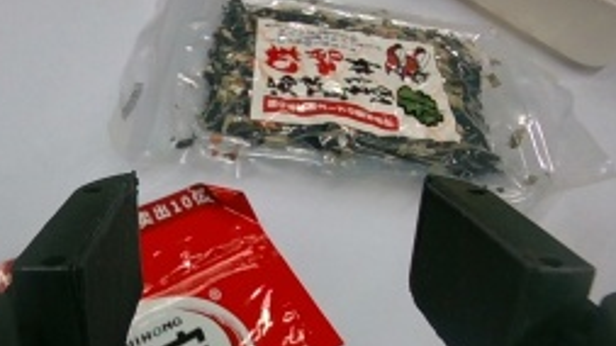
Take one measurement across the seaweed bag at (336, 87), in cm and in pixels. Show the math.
Actual size ~ 27.2 cm
Edge pixels: (132, 59), (576, 121)
Size in pixels = sqrt((576 - 132)**2 + (121 - 59)**2) = 448 px
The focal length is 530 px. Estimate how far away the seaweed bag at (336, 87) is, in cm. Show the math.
Distance = focal length * actual size / size in pixels = 530 * 27.2 / 448 = 32.2 cm
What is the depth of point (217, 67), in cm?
31.3
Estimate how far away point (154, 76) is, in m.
0.31
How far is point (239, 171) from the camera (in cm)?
28.0
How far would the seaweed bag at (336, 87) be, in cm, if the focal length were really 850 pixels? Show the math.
Distance = focal length * actual size / size in pixels = 850 * 27.2 / 448 = 51.6 cm
